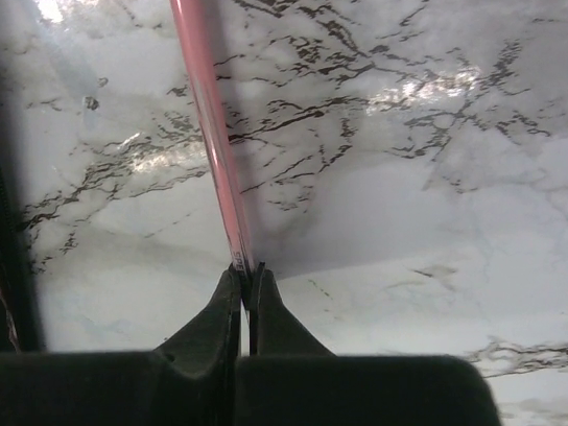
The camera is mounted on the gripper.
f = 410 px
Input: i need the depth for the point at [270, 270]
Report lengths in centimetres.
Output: The camera is 15.0 cm from the point at [270, 270].
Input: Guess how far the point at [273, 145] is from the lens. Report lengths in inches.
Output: It's about 4.8 in away.
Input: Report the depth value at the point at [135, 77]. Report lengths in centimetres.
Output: 11.3 cm or so.
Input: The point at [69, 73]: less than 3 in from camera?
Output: no
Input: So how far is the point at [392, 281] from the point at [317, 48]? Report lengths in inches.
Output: 3.4 in
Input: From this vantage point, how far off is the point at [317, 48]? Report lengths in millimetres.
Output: Around 106 mm.
